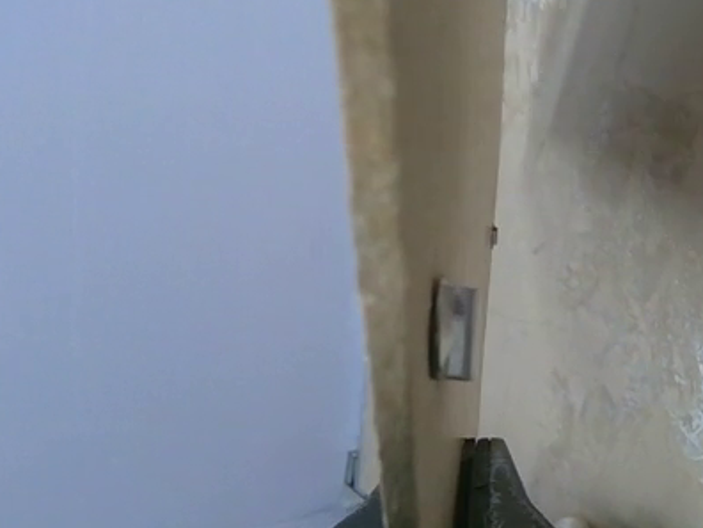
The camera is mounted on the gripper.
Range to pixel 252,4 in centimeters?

60.2 centimetres.

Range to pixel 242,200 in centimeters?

63.8 centimetres.

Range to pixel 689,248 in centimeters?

40.3 centimetres.

